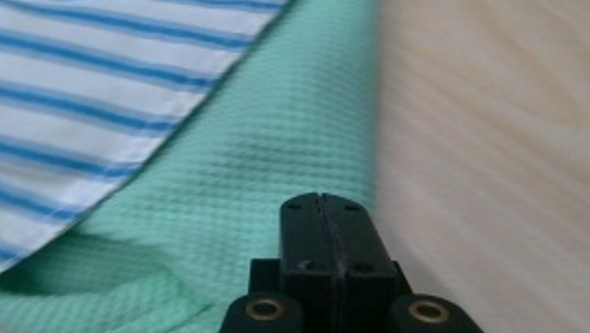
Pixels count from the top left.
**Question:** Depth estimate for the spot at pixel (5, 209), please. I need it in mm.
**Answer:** Somewhere near 118 mm.

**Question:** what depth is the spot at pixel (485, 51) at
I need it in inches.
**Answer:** I'd estimate 6.1 in.

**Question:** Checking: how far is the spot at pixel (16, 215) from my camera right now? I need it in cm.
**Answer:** Estimated at 11.3 cm.

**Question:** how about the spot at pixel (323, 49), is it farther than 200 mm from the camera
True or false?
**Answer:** false

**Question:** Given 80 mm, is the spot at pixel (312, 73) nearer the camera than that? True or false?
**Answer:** false

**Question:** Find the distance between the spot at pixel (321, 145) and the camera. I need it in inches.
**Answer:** The depth is 4.4 in.

